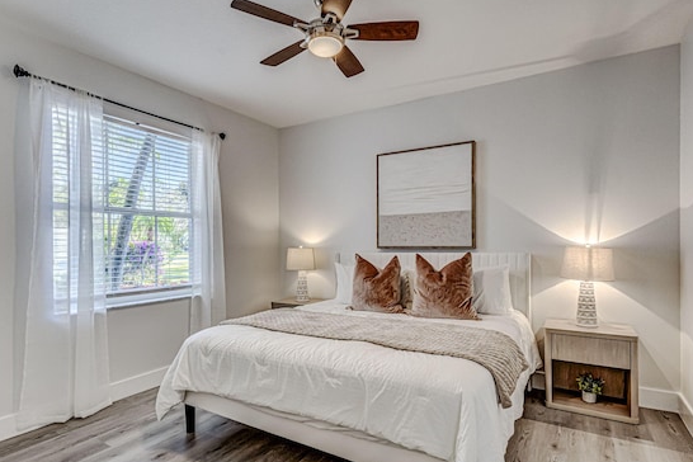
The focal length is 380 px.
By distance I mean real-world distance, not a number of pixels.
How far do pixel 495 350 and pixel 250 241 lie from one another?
3137 millimetres

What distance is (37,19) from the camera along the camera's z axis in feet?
8.34

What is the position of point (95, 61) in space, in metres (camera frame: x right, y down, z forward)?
(-1.98, -1.34, 3.07)

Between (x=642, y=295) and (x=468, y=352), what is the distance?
200cm

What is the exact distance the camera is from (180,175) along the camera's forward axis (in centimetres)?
375

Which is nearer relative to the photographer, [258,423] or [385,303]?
[258,423]

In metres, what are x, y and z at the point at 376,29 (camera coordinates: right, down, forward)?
(0.17, -1.14, 2.23)

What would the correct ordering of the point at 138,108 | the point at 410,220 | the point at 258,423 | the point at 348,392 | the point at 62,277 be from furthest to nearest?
the point at 410,220 > the point at 138,108 > the point at 62,277 > the point at 258,423 > the point at 348,392

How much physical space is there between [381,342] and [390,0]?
2.02 meters

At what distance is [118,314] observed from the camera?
3.15 m

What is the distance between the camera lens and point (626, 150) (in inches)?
122

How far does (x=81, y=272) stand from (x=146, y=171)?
1.04 meters

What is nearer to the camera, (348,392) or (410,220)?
(348,392)

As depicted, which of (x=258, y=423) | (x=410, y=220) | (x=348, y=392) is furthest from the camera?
(x=410, y=220)

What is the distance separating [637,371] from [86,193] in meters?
4.22

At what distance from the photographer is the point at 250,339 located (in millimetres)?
2314

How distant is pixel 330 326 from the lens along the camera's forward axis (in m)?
2.51

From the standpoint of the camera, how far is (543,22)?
262cm

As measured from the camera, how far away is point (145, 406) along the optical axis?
9.73 feet

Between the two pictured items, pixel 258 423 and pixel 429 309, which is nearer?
pixel 258 423

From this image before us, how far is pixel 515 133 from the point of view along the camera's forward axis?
11.5ft

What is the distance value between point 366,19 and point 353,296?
215 centimetres

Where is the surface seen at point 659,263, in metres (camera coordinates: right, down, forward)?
(2.39, 0.25, 2.96)
